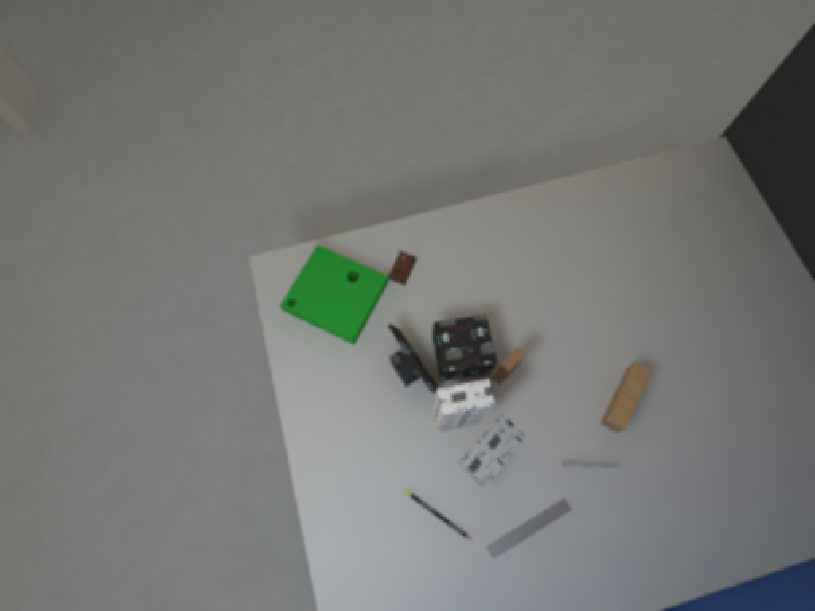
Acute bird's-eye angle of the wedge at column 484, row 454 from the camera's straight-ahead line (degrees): 45
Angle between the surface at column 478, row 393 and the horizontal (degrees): 0
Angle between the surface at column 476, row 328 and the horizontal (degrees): 0
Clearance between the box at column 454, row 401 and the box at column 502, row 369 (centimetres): 6
